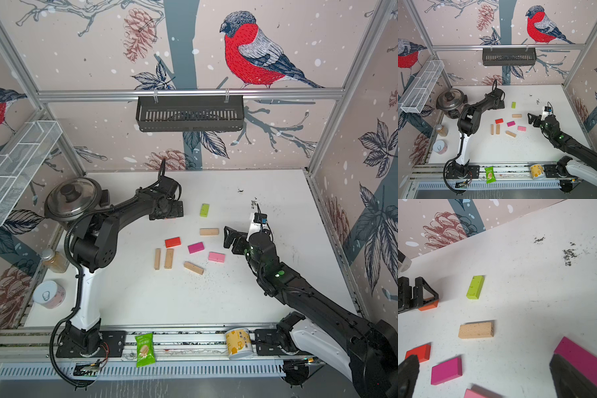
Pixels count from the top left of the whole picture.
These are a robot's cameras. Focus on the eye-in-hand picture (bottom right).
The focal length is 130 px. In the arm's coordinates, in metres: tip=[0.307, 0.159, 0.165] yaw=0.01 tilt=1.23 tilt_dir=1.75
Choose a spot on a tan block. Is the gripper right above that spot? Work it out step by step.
Tan block: pixel (476, 330)
Going straight down, the gripper lands at: (530, 389)
Gap right in the image ~ -0.084 m
Gap up in the image ~ 0.092 m
Image right, in the arm's axes = (cos(yaw), sin(yaw)) = (cos(0.01), sin(0.01)) = (1.000, 0.010)
Image up, in the arm's axes = (-sin(yaw), cos(yaw)) = (-0.010, 1.000)
Move = gap right * image right + gap up * image up = -0.084 * (1.000, 0.010) + 0.092 * (-0.010, 1.000) = (-0.085, 0.091) m
New position = tip + move = (0.307, 0.159) + (-0.085, 0.091) = (0.222, 0.250) m
Distance to move = sqrt((-0.085)**2 + 0.091**2) = 0.125 m
Lined up (within 0.02 m)? 0.125 >= 0.02, so no
